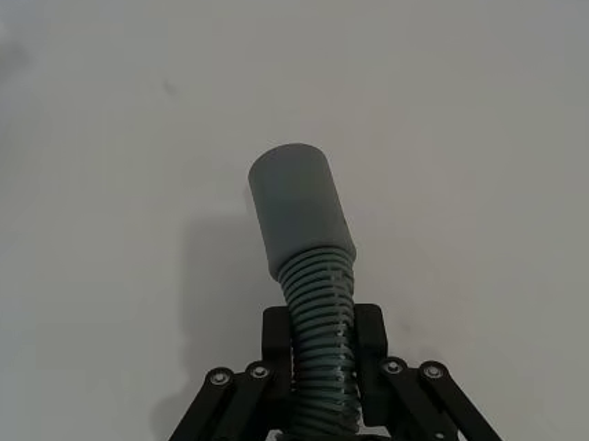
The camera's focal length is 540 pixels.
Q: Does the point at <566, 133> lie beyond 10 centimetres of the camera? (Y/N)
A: Y
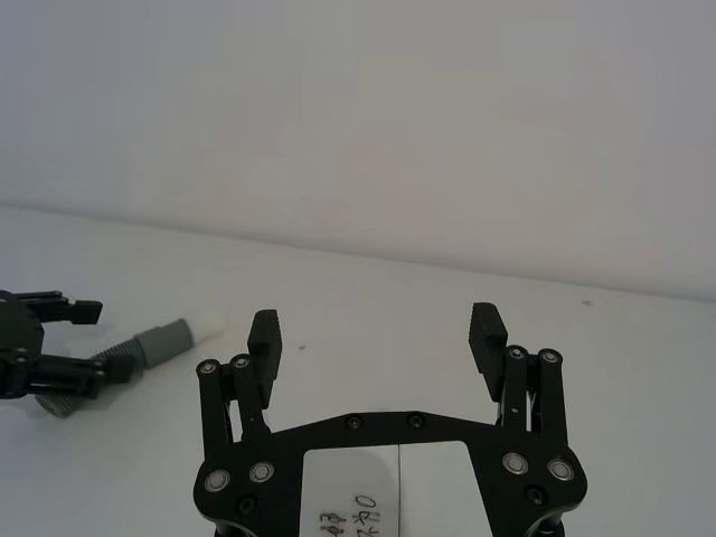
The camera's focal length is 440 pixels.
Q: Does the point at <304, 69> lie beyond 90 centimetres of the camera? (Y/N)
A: N
